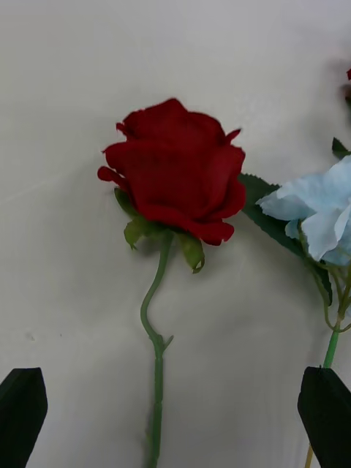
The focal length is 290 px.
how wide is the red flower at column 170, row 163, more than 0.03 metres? Yep.
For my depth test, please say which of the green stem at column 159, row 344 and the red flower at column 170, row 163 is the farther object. The green stem.
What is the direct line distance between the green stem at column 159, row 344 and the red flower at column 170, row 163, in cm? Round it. 12 centimetres.
